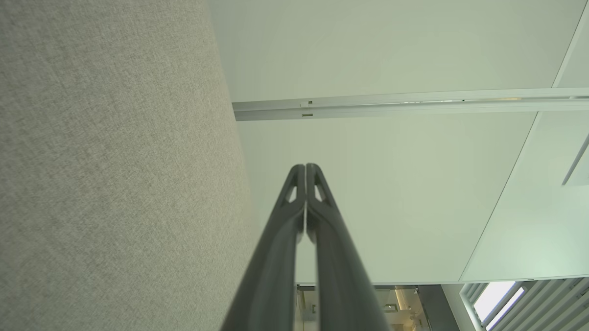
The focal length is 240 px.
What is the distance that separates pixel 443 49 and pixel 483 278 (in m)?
1.04

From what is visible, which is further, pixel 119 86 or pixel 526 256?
pixel 526 256

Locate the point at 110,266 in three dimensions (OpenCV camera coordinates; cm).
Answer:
(-13.2, 7.3, 17.0)

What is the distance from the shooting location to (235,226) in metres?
0.40

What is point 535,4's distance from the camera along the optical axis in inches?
20.11

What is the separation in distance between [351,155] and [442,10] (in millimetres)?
459

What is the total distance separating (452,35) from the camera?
0.57 m

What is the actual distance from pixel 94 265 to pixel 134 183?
2.46 inches

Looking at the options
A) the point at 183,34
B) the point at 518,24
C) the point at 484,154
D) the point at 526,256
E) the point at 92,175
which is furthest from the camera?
the point at 526,256

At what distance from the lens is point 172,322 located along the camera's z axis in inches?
9.25

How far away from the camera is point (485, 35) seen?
0.56 metres

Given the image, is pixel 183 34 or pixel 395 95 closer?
pixel 183 34

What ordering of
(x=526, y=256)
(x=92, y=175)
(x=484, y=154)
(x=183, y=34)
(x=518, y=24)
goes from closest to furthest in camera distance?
(x=92, y=175) < (x=183, y=34) < (x=518, y=24) < (x=484, y=154) < (x=526, y=256)

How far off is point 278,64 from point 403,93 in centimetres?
36.8

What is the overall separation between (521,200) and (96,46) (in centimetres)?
117.3

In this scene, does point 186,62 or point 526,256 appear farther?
point 526,256

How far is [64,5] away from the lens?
0.433 ft

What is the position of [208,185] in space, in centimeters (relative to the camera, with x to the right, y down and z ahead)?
(-11.0, 2.6, 30.7)

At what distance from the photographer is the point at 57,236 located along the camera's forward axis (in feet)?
0.44

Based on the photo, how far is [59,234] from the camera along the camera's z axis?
0.14 m

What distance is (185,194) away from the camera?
257mm

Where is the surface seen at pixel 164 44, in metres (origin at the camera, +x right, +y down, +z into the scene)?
(-0.125, -0.116, 0.222)

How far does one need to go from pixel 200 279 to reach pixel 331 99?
1.916ft
